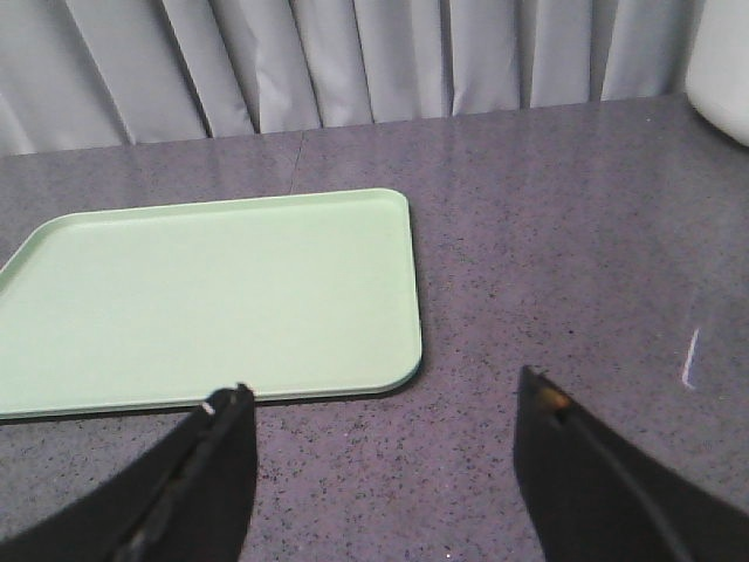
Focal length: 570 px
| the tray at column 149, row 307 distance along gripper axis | 33.6 cm |
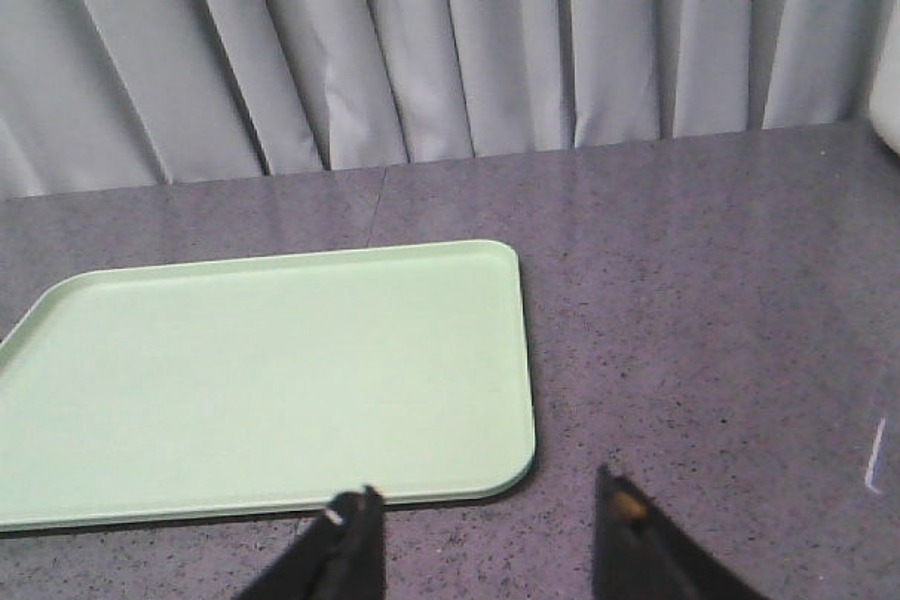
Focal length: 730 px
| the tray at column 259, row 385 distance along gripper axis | 33.6 cm |
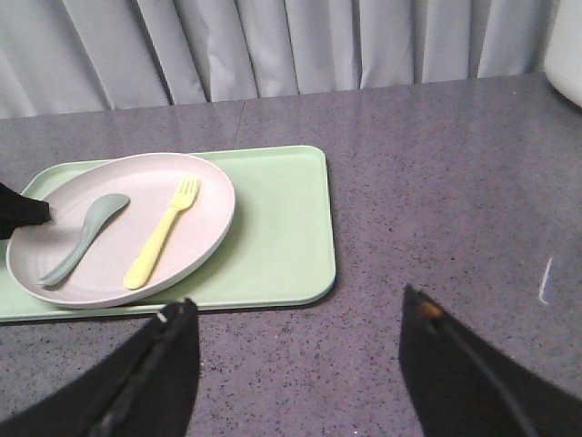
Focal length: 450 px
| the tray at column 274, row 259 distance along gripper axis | 28.7 cm |
